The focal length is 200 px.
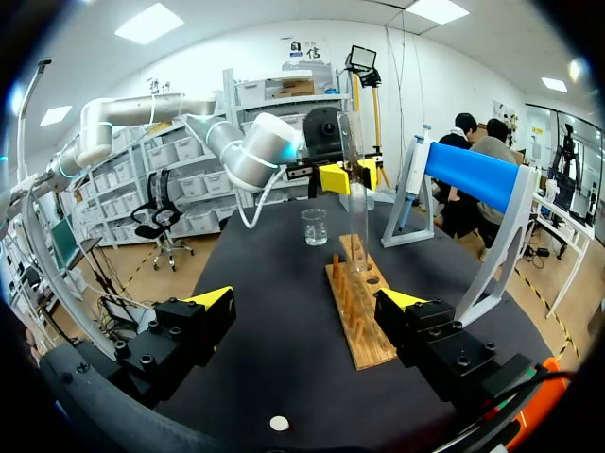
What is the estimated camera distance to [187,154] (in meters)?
1.742

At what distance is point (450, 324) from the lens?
0.198 ft

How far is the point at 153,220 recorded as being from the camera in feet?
4.549

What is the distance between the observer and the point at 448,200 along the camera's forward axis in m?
1.268

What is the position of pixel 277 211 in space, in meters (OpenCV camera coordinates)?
(-0.110, -0.035, 0.763)

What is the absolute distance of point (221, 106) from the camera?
1.624 metres

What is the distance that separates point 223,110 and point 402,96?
221.7 cm

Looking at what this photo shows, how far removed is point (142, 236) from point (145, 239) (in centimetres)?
90.8

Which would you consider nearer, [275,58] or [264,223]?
[264,223]

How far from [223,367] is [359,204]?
0.314 metres

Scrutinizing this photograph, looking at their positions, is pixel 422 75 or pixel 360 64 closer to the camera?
pixel 360 64

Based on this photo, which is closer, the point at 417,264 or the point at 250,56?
the point at 417,264

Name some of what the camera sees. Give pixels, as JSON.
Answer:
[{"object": "beaker", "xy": [315, 226]}]

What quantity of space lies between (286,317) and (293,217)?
1.361 feet

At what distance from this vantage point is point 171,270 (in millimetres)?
1663

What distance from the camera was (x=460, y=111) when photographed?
2.130 meters

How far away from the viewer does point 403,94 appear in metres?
2.056

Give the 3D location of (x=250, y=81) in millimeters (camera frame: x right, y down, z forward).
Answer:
(-527, -1309, 1489)
